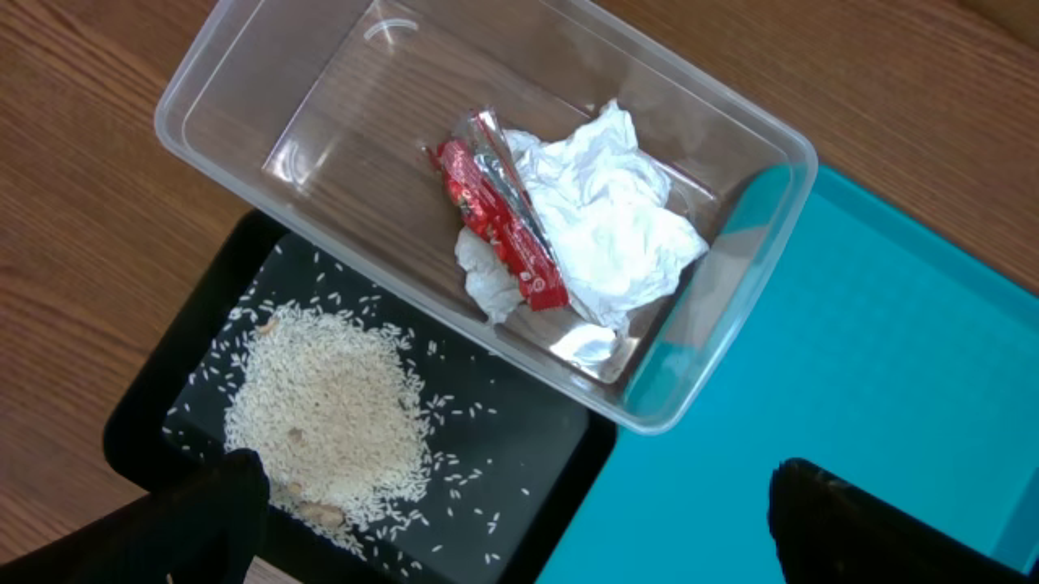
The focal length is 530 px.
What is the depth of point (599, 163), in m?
0.342
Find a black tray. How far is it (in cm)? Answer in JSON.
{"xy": [546, 440], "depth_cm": 36.3}
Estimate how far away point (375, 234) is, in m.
0.367
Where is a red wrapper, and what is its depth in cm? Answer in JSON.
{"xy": [471, 156], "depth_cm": 32.3}
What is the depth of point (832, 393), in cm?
37.7
